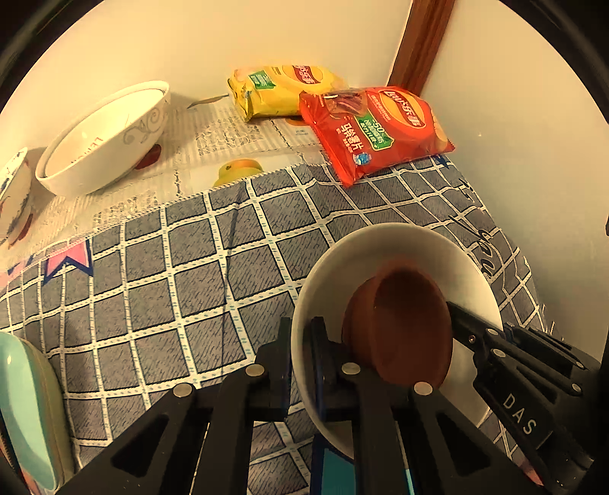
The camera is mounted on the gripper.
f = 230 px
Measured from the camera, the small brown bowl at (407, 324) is 12.1 cm away.
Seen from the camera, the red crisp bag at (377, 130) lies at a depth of 19.3 cm.
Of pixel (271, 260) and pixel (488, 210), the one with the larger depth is pixel (488, 210).
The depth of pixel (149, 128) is 16.3 cm.
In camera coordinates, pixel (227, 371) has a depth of 13.3 cm.
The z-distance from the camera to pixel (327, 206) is 19.2 cm.
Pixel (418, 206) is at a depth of 21.7 cm.
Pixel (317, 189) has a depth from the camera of 19.8 cm.
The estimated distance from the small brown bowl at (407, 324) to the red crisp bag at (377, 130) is 18.1 cm.
